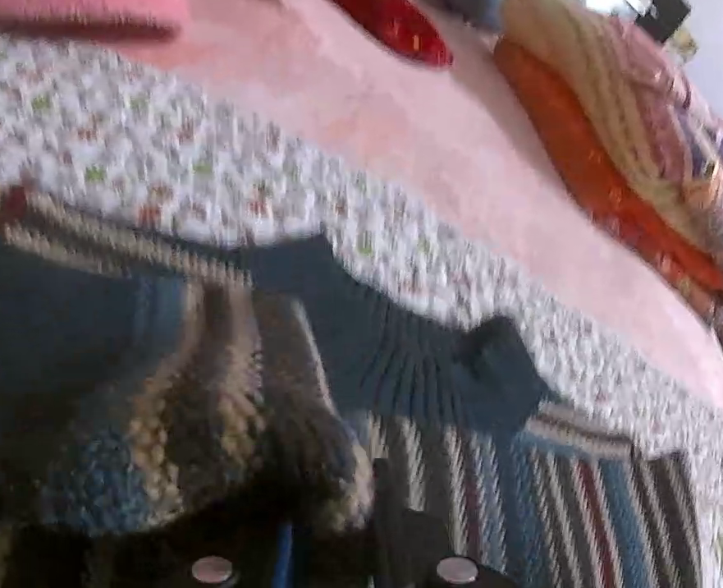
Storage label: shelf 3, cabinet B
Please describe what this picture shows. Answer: The picture shows striped knitwear with dark ribbed fabric lying on a flower-patterned cloth, with a pink surface and colourful folded textiles beyond it.
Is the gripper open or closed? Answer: This cannot be determined, as the tips of the gripper are not clearly visible.
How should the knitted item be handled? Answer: Gently, without stretching or snagging it.
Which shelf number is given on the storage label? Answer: Shelf 3
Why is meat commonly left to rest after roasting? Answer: Resting helps the meat retain its juices when it is carved.
how far is the point at (388, 20) from the point at (60, 553) in real life
I need it in centimeters. Number only. Answer: 68
